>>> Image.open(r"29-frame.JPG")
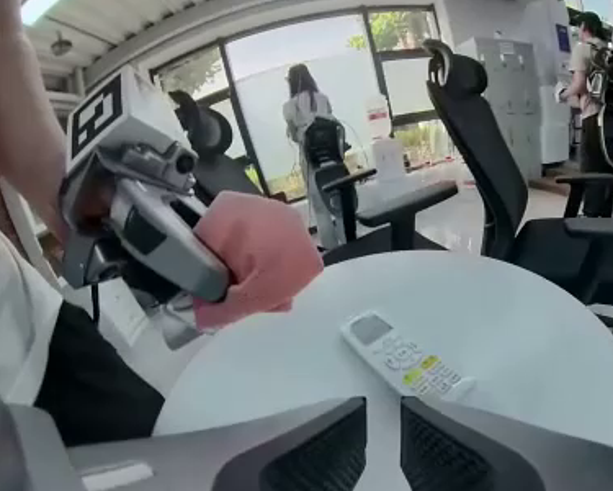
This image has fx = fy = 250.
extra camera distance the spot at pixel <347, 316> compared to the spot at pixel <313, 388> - 8 centimeters.
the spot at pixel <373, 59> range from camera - 271 centimeters.
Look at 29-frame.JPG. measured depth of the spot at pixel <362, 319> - 26 centimeters.
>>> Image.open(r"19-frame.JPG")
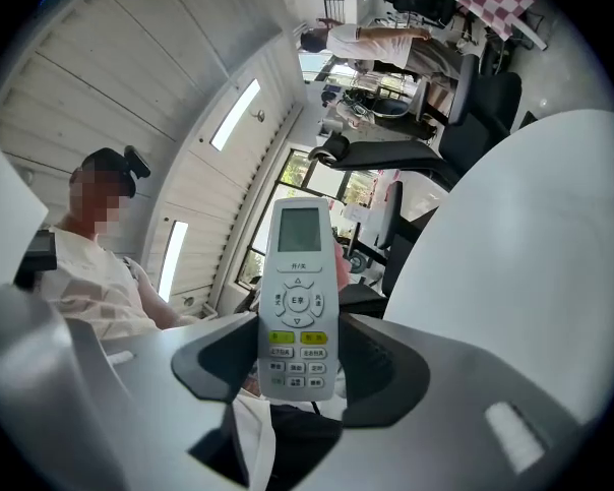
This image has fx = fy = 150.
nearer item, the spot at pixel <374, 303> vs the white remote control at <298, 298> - The white remote control at <298, 298>.
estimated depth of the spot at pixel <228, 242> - 322 centimeters.
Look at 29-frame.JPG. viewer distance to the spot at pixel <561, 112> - 198 centimeters.
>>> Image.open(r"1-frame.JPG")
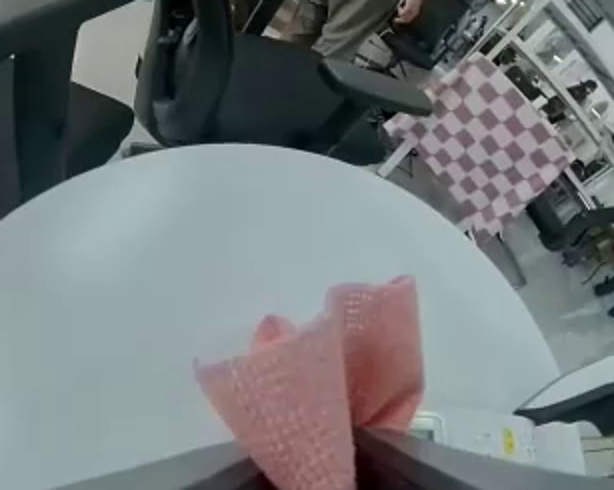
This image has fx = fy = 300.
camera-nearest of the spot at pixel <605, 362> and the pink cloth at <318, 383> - The pink cloth at <318, 383>.
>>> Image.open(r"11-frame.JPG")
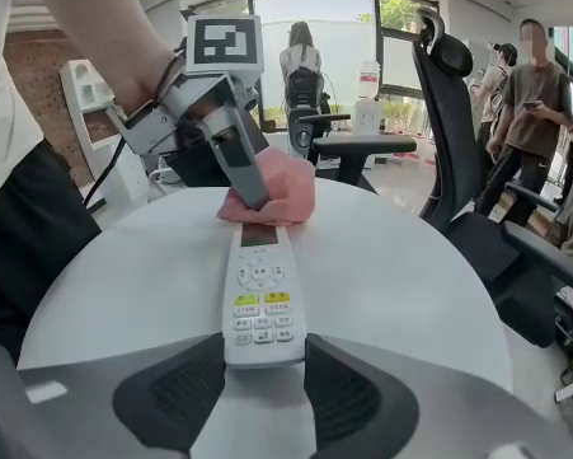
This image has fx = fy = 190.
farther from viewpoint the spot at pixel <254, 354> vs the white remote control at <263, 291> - The white remote control at <263, 291>.
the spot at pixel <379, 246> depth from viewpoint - 19 centimeters.
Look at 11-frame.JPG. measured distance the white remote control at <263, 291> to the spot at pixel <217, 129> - 14 centimeters.
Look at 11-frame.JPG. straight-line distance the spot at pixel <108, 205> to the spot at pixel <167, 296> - 301 centimeters.
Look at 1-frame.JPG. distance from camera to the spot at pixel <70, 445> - 8 centimeters.
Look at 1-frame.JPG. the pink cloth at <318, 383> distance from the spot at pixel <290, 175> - 16 centimeters.
